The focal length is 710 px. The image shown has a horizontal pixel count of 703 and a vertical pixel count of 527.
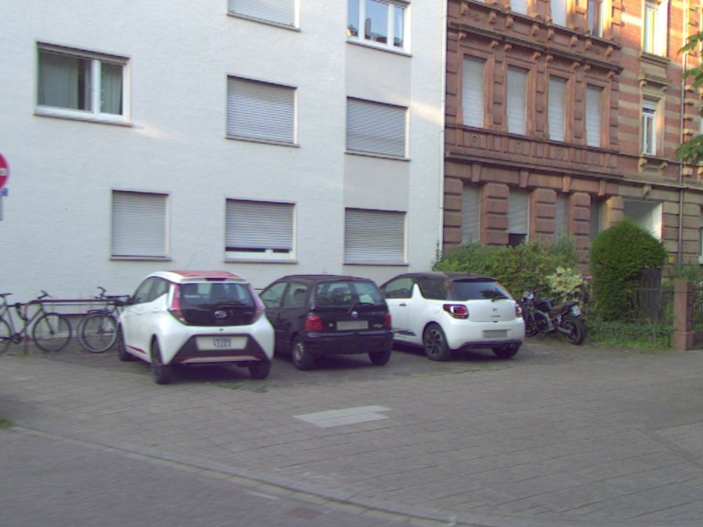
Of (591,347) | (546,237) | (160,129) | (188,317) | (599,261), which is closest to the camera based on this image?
(188,317)

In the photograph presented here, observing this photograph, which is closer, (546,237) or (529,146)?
(546,237)

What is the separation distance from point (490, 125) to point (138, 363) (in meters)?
14.7

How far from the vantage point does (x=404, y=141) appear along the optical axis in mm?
19942

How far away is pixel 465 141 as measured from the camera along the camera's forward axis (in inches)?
843

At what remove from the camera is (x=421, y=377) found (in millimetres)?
10151

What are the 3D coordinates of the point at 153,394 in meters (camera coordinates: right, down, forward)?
(-2.39, 1.52, 8.35)

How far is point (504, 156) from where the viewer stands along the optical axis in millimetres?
22138

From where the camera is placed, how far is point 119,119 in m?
14.7

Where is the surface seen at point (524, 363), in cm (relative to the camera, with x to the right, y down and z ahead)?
(274, 155, 1191)

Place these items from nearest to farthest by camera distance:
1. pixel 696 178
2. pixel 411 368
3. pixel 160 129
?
pixel 411 368, pixel 160 129, pixel 696 178

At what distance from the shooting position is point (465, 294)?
1231 cm

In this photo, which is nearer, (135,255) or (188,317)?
(188,317)

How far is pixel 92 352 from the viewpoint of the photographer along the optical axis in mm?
11541

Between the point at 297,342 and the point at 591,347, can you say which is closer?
the point at 297,342

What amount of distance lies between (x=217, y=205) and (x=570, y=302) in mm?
7917

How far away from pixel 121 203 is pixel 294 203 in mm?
4453

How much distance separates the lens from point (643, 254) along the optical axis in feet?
52.5

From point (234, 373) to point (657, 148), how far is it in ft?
73.9

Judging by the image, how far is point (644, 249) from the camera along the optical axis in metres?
16.0

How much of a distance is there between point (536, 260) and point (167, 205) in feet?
28.9

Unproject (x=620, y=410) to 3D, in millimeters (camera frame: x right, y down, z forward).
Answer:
(2980, 1600, 8429)

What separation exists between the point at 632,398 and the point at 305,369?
4.32 m
